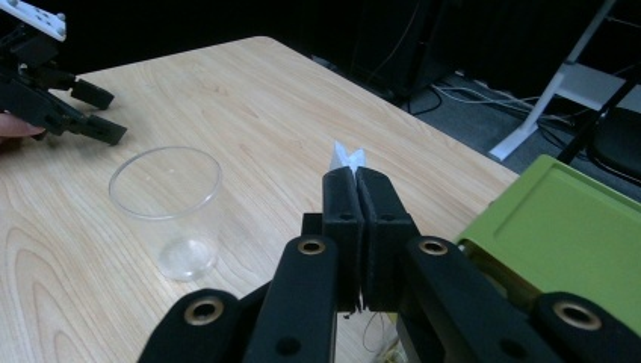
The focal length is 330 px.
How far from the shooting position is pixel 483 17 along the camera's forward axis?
5.900 ft

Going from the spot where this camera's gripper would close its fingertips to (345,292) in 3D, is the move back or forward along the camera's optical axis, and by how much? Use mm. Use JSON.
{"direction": "back", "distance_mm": 30}

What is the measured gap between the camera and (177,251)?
22.8cm

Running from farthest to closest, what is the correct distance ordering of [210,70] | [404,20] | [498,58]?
[498,58] > [404,20] > [210,70]

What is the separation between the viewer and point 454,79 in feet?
6.632

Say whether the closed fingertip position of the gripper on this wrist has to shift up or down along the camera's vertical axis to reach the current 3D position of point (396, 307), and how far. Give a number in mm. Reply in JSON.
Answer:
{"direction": "down", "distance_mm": 25}

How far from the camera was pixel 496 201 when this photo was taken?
7.42 inches

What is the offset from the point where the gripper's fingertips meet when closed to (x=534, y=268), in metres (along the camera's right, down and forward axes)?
(0.096, 0.036, 0.047)

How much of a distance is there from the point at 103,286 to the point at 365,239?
0.258m

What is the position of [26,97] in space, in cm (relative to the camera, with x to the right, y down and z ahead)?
(-26.9, -7.7, 29.9)

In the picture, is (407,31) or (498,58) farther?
(498,58)

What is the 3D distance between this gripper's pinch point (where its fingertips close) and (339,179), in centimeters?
1.0

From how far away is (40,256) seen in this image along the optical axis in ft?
0.875

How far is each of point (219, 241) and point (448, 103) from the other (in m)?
1.771

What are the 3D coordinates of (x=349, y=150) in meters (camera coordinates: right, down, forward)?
(0.039, -0.039, 0.424)

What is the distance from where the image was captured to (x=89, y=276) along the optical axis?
260 millimetres

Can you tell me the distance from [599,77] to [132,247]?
1.807 meters

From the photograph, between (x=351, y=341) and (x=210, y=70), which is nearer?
(x=351, y=341)

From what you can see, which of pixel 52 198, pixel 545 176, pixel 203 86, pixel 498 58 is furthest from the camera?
pixel 498 58

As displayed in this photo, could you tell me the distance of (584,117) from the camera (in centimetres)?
167.3

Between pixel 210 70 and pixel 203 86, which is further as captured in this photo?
pixel 210 70

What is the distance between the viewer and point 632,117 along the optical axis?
3.076 ft

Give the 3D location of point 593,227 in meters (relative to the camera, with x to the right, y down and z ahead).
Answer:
(0.159, 0.027, 0.189)

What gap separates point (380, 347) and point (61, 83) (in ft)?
1.436

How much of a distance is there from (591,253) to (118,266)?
32.6cm

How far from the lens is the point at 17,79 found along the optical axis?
0.972ft

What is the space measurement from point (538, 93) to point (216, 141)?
1.930m
